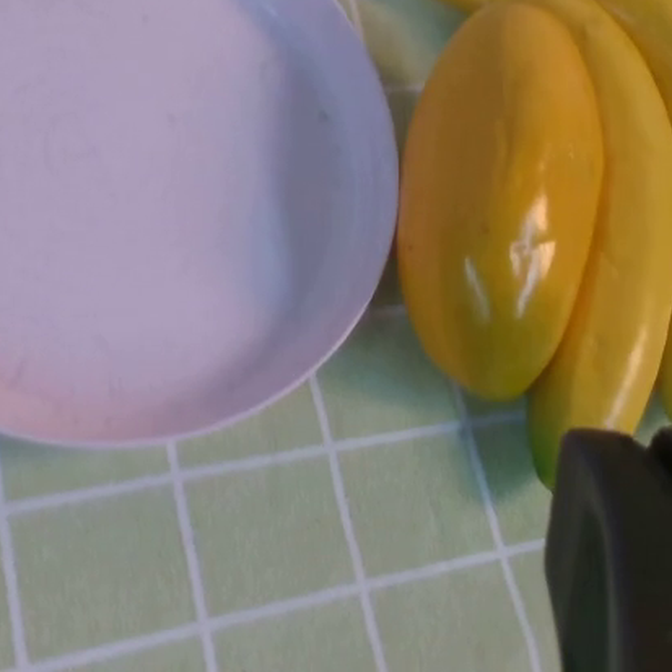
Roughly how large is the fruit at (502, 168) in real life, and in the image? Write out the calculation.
Actual size: about 12.4 cm
Edge pixels: (466, 386), (529, 7)
Size in the image = sqrt((529 - 466)^2 + (386 - 7)^2) = 384 px
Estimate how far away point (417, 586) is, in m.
0.285
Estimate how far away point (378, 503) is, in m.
0.291
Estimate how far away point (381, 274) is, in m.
0.304
